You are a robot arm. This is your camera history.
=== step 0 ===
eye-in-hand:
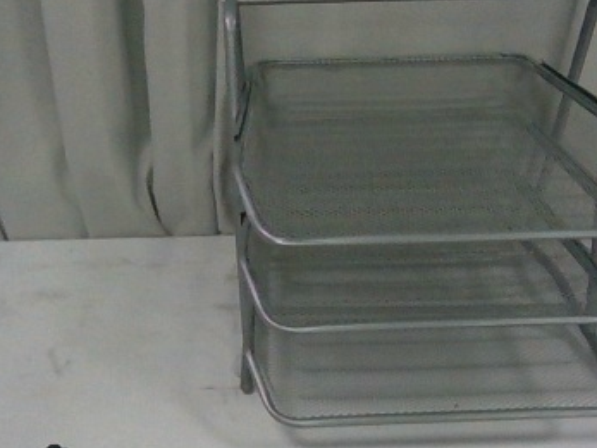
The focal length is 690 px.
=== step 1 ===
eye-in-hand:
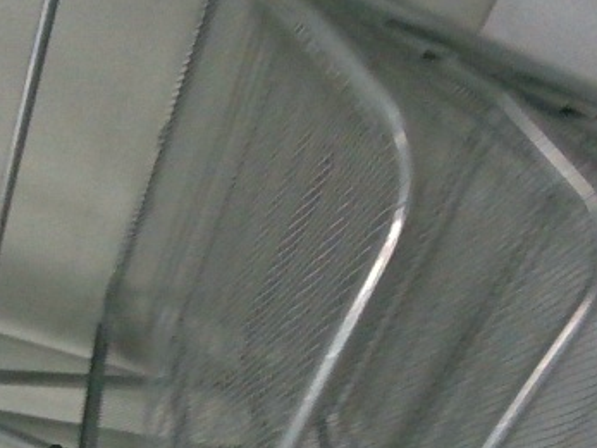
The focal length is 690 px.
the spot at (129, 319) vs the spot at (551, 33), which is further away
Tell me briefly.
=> The spot at (129, 319) is further.
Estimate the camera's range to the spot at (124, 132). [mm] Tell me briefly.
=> Depth: 484 mm.
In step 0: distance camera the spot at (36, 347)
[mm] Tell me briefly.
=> Roughly 570 mm from the viewpoint.
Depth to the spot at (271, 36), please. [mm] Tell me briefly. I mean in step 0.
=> I'd estimate 678 mm.
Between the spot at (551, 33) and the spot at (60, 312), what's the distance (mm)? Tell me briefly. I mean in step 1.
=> I get 388 mm.
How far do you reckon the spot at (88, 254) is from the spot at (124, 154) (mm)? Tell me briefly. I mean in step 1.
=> Somewhere around 82 mm.
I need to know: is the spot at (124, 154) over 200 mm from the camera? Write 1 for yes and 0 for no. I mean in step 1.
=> 1
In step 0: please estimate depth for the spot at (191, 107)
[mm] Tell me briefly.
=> Estimated at 667 mm.
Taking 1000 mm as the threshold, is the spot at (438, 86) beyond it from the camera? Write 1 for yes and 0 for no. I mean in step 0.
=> 0
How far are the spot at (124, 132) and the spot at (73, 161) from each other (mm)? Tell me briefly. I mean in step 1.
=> About 42 mm, straight-line.
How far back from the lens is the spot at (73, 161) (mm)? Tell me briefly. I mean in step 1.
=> Close to 482 mm.
